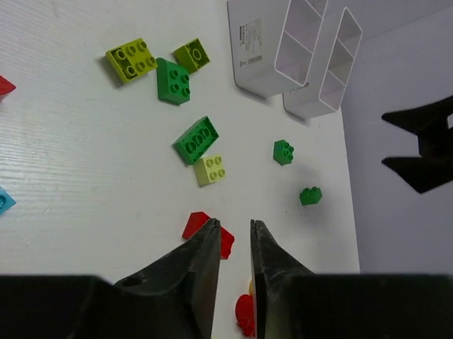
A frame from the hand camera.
Could you tell me whether the lime brick at 130,59 would fit into a gap 16 mm wide? No
Along the viewing direction, how far away is the small green four-stud brick at 282,149? 523 mm
Depth to the lime brick at 130,59, please. 301 mm
